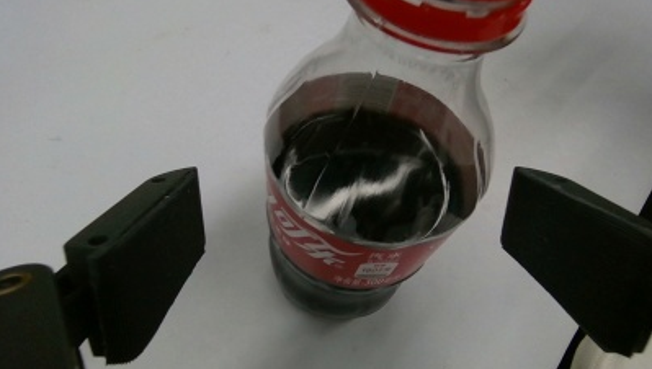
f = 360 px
| which nearer the spot at column 396, row 178 vs the spot at column 244, row 328 | The spot at column 396, row 178 |
| which nearer the spot at column 43, row 257 vs the spot at column 306, row 284 | The spot at column 306, row 284 |
| which nearer the spot at column 208, row 193 vs the spot at column 373, row 360 | The spot at column 373, row 360 |
| distance from camera to the spot at column 414, row 283 | 18 centimeters |
| measured distance the spot at column 244, row 328 to the spot at column 208, row 193 | 8 centimeters |
| the spot at column 373, row 360 → the spot at column 396, row 178 length | 10 centimeters |
